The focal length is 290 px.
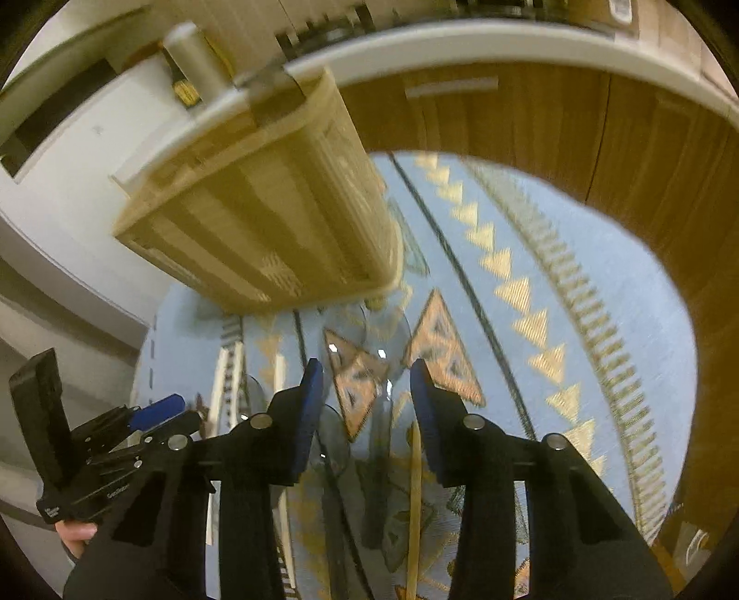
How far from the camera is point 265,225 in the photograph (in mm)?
141

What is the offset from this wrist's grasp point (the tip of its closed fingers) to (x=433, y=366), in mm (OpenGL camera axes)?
(41, -6, -50)

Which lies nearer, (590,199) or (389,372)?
(389,372)

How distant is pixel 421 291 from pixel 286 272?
9.6 centimetres

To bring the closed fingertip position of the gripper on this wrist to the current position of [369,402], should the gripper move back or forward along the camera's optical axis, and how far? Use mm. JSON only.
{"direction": "forward", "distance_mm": 54}

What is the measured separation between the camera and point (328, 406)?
19.1 centimetres

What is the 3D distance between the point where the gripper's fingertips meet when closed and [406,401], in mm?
59

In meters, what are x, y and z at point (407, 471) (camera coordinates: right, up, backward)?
(0.025, -0.107, -0.155)

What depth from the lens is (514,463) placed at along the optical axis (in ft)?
0.211

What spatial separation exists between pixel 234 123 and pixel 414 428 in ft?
0.762

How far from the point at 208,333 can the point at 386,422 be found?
205mm

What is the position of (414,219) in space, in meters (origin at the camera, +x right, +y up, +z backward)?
(0.040, 0.070, -0.234)

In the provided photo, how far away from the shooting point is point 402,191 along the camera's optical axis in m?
0.254

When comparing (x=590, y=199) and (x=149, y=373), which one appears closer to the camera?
(x=149, y=373)

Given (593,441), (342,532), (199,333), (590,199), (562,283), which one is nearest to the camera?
(593,441)

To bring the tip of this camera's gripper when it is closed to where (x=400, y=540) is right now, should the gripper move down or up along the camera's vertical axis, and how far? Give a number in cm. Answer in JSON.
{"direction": "down", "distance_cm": 11.8}

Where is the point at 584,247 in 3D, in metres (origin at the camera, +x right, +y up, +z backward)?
(0.169, 0.042, -0.173)

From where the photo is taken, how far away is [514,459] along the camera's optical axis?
0.065 m

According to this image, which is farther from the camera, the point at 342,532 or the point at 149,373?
the point at 149,373

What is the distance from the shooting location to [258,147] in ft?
0.315

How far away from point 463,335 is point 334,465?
0.125 m

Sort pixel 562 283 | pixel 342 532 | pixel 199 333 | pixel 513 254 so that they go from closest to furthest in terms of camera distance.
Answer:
pixel 342 532 < pixel 562 283 < pixel 513 254 < pixel 199 333

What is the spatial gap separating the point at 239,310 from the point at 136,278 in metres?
0.466

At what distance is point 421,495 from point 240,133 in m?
0.264

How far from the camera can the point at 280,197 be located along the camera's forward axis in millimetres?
124

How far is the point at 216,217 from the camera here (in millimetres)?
132

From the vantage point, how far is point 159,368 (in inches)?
10.77
